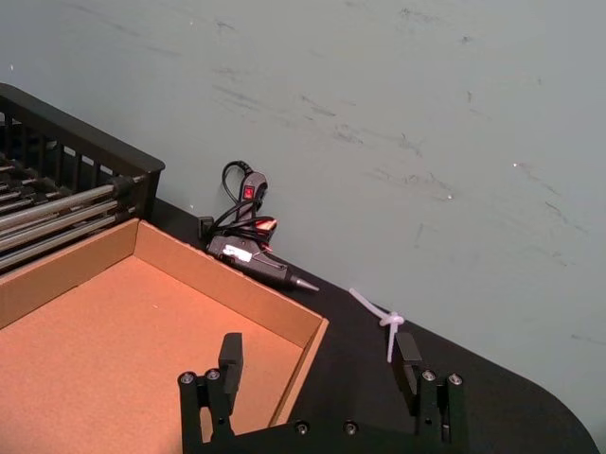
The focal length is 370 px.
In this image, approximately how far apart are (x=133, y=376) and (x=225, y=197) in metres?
0.237

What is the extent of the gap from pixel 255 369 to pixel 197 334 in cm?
5.6

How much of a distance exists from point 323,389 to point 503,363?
23.4 cm

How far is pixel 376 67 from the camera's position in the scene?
1.128 feet

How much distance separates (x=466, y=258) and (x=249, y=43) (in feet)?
1.017

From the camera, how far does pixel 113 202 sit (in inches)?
12.39

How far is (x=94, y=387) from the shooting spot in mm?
239

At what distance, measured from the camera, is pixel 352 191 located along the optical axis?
392mm

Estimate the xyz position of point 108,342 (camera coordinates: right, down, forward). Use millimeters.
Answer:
(-144, 81, 270)

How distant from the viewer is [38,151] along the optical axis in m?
0.389

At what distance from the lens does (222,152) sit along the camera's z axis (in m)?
0.424

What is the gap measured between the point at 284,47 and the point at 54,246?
0.268m

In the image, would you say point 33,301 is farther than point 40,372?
Yes

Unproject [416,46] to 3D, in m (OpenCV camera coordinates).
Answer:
(0.098, -0.165, 0.328)

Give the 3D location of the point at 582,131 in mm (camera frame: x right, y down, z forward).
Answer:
(235, -85, 313)

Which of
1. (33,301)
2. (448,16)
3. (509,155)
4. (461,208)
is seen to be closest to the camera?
(33,301)

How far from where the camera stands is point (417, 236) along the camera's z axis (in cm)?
38.9

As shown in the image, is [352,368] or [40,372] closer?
[40,372]

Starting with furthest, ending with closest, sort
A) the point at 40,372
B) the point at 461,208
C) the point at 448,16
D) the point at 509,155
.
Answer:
1. the point at 461,208
2. the point at 509,155
3. the point at 448,16
4. the point at 40,372

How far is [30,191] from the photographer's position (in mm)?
365

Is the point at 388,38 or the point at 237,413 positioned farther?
the point at 388,38

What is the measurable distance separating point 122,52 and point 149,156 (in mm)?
158

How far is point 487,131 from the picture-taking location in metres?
0.335
